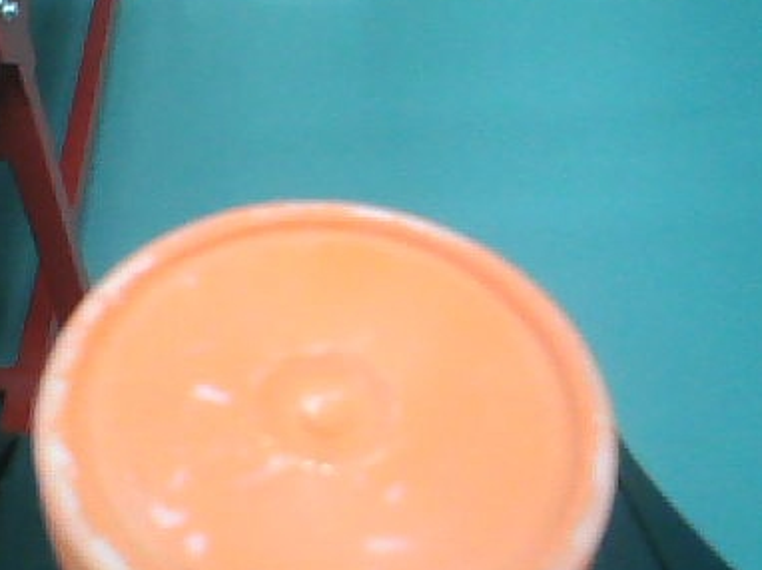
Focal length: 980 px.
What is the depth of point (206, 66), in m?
2.118
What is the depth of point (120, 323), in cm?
9.4
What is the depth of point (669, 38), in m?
2.075
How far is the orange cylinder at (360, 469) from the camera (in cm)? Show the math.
Real size ≈ 4.9 cm
Edges: (38, 469), (615, 469)
Size in pixels = 615 − 38 = 577 px
Depth = focal length × real size / size in pixels = 980 × 4.9 / 577 = 8.3 cm
